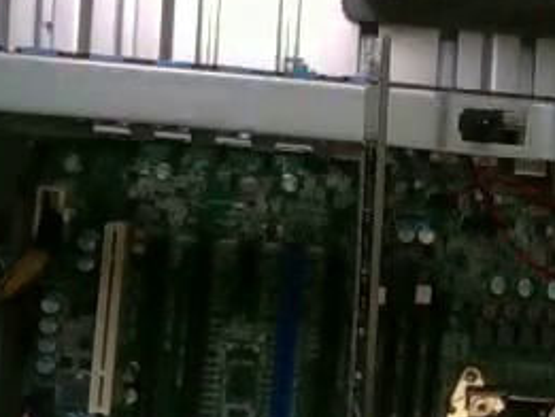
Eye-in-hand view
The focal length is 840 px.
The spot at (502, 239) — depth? Somewhere near 39.5 centimeters.
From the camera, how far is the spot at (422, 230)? Somewhere near 38.5 centimeters.
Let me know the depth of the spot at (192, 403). Depth: 39.6 centimeters.
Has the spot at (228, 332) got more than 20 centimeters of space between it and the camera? yes
